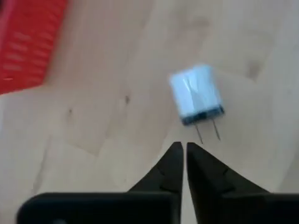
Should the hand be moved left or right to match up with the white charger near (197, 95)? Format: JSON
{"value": "right"}

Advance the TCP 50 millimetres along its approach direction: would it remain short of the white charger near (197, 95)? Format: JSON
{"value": false}

